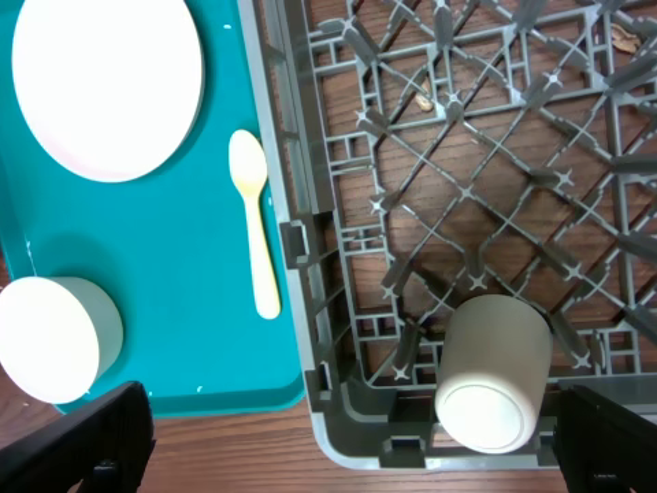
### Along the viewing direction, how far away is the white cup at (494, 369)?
24.8 cm

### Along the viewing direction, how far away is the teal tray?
41.0 cm

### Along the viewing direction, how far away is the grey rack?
30.9 cm

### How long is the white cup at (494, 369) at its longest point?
10.1 cm

